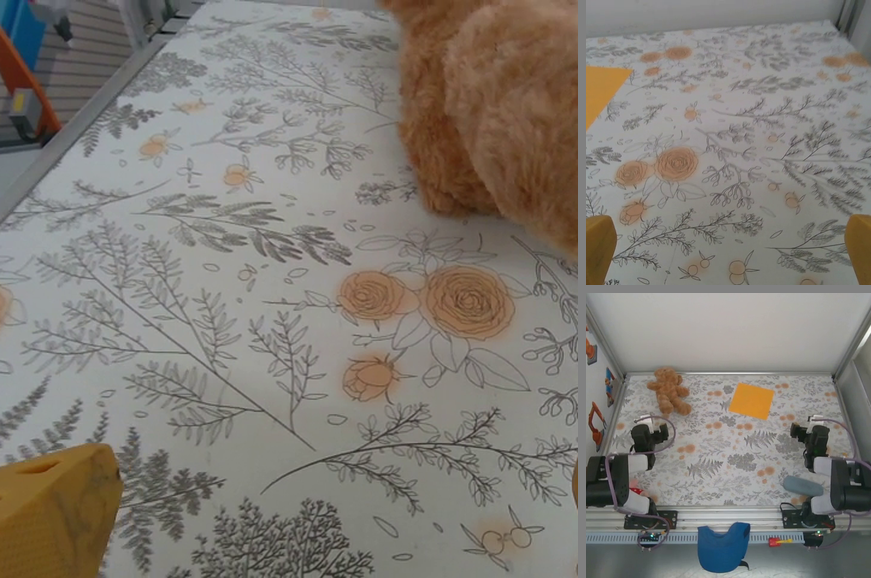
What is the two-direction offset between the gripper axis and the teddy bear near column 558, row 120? right: 2.0 inches, up: 2.4 inches
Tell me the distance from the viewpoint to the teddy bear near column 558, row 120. around 4.4 inches
